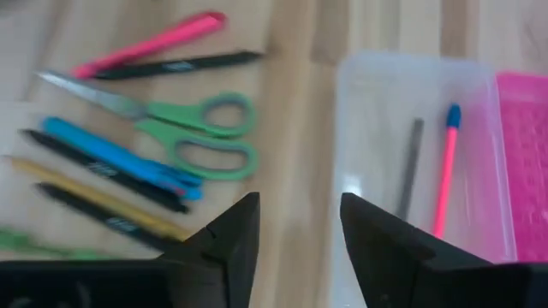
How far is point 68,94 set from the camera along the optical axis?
0.229 m

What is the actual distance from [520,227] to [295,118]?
8.71 inches

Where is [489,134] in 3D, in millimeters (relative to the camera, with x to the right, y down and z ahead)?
(177, -18, 225)

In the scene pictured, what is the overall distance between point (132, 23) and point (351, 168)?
0.234 meters

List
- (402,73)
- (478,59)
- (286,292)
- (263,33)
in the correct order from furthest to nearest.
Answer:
(478,59) > (263,33) > (402,73) > (286,292)

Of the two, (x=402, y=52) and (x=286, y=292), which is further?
(x=402, y=52)

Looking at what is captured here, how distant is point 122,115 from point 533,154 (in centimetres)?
37.4

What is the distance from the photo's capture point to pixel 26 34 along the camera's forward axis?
236mm

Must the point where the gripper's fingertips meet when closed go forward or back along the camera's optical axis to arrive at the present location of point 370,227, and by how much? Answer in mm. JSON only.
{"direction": "back", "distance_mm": 31}

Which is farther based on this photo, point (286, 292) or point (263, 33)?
point (263, 33)

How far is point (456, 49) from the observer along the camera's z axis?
28.2 cm

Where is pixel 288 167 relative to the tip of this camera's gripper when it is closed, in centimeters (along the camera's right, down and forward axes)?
(0.2, -0.9, 12.7)

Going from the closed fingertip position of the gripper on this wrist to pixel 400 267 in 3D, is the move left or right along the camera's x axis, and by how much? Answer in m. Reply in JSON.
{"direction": "right", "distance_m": 0.019}

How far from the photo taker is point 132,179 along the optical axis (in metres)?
0.214

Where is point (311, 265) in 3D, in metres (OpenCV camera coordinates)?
(0.030, 0.087, 0.222)

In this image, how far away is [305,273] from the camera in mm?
220

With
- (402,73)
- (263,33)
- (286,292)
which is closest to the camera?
(286,292)

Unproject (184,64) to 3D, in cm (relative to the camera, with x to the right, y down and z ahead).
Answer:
(-7.8, -8.0, 24.1)

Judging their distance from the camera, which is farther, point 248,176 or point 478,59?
point 478,59

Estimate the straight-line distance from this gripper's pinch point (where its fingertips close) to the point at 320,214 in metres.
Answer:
0.128

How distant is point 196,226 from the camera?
0.218 meters

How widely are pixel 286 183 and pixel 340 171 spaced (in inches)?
1.88

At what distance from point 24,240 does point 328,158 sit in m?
0.239

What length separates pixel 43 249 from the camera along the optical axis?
19.9cm

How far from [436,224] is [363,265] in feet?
0.601

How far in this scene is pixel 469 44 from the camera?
0.285m

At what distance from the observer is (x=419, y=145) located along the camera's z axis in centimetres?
25.0
